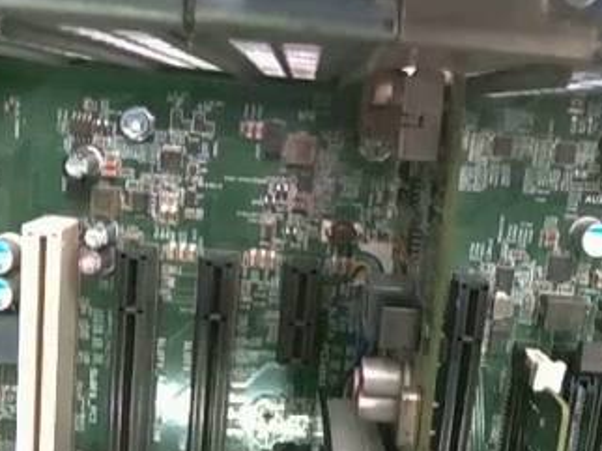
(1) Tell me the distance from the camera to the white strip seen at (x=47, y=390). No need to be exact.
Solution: 18 cm.
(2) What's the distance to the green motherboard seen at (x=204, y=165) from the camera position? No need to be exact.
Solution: 18 cm.
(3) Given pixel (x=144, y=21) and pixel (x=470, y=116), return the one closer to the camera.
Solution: Pixel (x=144, y=21).
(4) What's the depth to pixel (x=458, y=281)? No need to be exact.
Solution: 18 cm.
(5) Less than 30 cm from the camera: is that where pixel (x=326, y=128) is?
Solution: Yes.
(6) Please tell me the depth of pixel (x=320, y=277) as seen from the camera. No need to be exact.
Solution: 18 cm.
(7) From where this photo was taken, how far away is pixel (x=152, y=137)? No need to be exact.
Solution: 18 cm.
